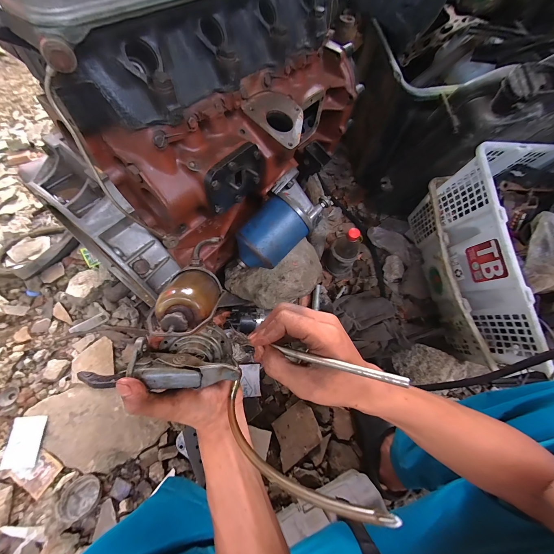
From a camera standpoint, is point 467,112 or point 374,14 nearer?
point 467,112

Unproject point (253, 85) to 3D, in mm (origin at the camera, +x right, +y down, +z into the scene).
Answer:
(-38, -309, 408)

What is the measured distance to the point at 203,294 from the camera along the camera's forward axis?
23.9 cm

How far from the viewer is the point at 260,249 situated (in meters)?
0.486

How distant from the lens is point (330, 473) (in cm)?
58.5

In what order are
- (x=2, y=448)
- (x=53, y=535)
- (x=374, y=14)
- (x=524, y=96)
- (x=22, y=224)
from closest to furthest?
1. (x=524, y=96)
2. (x=53, y=535)
3. (x=2, y=448)
4. (x=374, y=14)
5. (x=22, y=224)

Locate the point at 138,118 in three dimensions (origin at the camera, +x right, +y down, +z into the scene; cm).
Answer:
(-16.4, -18.7, 30.0)

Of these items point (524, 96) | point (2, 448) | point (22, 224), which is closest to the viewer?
point (524, 96)

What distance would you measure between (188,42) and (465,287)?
0.688 metres

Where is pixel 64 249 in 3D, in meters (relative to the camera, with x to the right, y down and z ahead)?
(-0.643, -0.083, 0.763)

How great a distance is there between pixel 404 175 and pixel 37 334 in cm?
113.9

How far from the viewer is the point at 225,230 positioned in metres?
0.564

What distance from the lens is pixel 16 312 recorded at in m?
0.718

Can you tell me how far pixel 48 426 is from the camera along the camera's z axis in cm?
59.2

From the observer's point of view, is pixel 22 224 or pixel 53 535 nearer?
pixel 53 535

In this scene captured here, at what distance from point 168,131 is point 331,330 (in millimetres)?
313

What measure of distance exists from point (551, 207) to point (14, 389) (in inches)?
54.22

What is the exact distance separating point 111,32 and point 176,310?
0.961 feet

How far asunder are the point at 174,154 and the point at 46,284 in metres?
0.692

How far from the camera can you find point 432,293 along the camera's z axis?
0.702m

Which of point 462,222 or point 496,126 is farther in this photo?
point 462,222

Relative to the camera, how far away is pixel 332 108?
1.845 ft

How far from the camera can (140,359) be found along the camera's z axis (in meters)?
0.245
